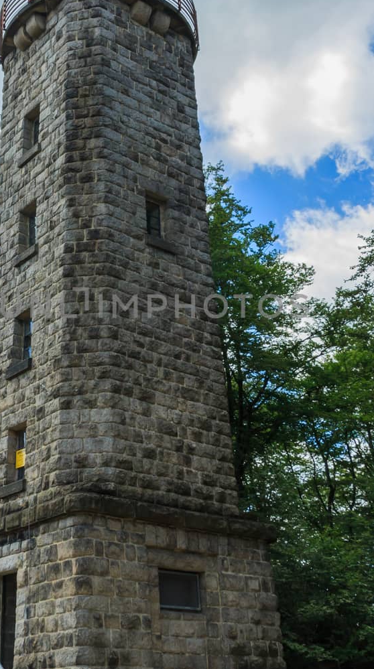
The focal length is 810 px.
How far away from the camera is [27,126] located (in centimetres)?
1554

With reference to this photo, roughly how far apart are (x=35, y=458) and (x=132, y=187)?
4988 mm

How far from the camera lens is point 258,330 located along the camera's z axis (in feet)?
65.7

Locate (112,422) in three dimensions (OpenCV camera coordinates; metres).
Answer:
(-1.09, 1.29, 11.99)

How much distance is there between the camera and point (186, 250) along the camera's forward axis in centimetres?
1463

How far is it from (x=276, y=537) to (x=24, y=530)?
4.23m

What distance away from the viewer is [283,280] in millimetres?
20932

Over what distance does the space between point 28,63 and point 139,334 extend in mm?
6713

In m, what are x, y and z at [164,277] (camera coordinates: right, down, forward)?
(-0.39, -0.99, 13.98)

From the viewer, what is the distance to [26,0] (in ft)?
52.9

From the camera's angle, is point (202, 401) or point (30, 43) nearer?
point (202, 401)

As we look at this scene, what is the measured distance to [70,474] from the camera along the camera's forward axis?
11581 mm

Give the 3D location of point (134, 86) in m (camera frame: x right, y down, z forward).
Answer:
(-0.98, -4.64, 14.98)

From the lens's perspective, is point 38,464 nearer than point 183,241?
Yes

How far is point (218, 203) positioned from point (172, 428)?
32.6 ft

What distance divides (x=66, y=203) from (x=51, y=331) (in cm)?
224

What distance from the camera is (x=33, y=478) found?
12.2m

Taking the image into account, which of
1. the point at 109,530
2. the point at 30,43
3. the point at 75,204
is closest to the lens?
the point at 109,530

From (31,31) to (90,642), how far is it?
37.6 ft

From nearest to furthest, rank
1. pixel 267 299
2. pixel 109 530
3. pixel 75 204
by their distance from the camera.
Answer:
pixel 109 530, pixel 75 204, pixel 267 299

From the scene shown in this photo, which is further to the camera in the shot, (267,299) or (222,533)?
(267,299)

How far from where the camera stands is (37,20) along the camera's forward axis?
51.4 ft

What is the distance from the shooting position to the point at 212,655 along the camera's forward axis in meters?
11.9
